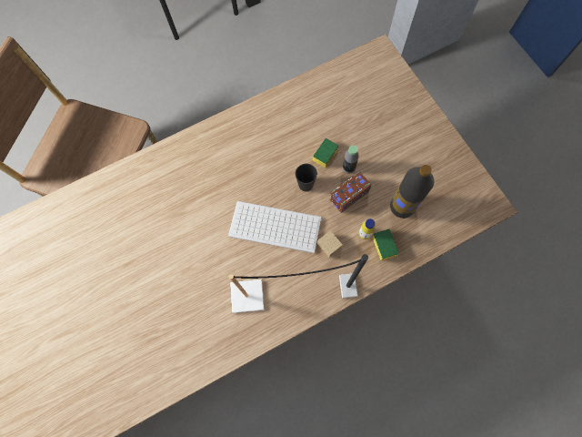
closest to lens, the box at x=329, y=244 or the spot at x=548, y=317 ... The box at x=329, y=244
the sponge at x=385, y=244 depth value ... 5 feet
the bottle at x=412, y=191 distance to camera ... 4 feet
the spot at x=233, y=304 camera distance ... 5 feet
lens-to-spot at x=417, y=189 distance ... 4 feet
the spot at x=121, y=417 range from camera ... 4 feet
